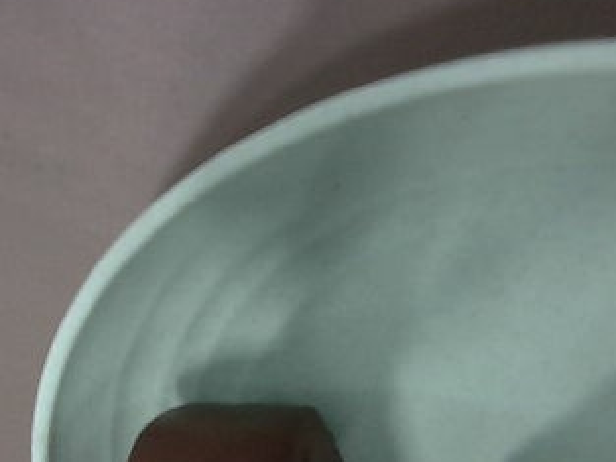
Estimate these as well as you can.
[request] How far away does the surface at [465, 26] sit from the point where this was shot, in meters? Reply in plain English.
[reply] I'd estimate 0.130 m.
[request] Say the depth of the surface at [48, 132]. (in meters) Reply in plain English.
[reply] Around 0.157 m.
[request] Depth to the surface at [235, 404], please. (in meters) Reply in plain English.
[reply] I'd say 0.165 m.
